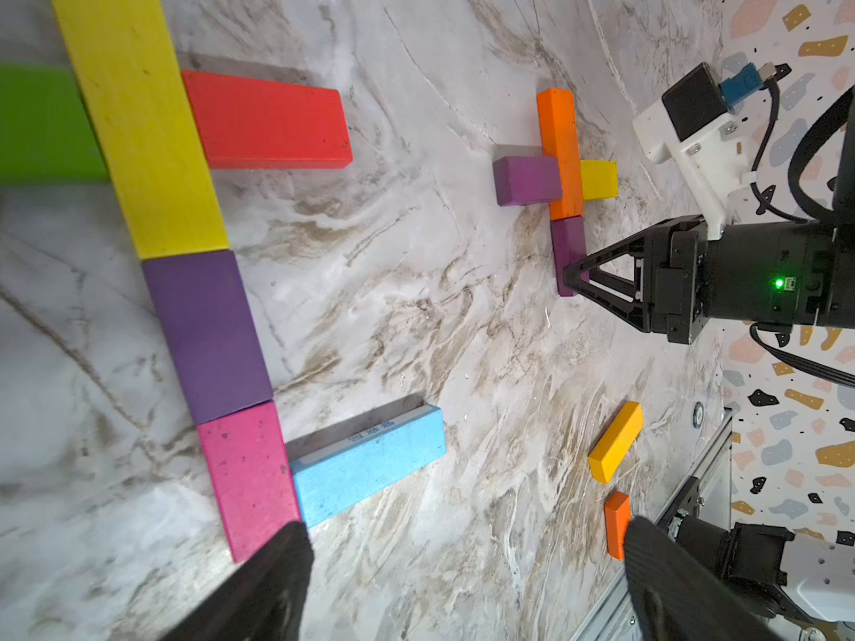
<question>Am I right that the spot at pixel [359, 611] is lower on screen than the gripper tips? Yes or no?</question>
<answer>yes</answer>
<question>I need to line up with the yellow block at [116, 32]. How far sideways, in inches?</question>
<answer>left by 5 inches</answer>
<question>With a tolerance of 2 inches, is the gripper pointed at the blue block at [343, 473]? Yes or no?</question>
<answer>no</answer>
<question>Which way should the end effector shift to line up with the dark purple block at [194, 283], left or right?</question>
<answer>left</answer>
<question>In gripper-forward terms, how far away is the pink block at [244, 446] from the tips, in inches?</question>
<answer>2 inches</answer>
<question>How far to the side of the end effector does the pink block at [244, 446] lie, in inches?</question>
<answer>left by 4 inches</answer>
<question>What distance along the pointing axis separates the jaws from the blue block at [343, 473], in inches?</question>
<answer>3 inches</answer>
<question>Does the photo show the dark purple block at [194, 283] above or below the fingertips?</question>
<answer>above</answer>
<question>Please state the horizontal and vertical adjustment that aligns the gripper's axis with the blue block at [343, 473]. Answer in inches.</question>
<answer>left by 2 inches / down by 2 inches</answer>
